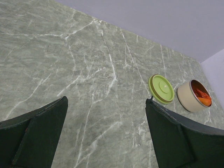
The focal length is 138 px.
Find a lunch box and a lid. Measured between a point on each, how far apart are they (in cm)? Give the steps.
Lunch box: pixel (193, 100), depth ≈ 47.6 cm
Lid: pixel (162, 93), depth ≈ 47.3 cm
Gap in the image plane ≈ 11.4 cm
Depth gap = 47.6 - 47.3 = 0.3 cm
Total distance = sqrt(gap in the image plane^2 + depth gap^2) = sqrt(11.4^2 + 0.3^2) = 11.4 cm
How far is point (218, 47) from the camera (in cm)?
75.5
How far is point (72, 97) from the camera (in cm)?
31.4
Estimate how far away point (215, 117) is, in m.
0.604
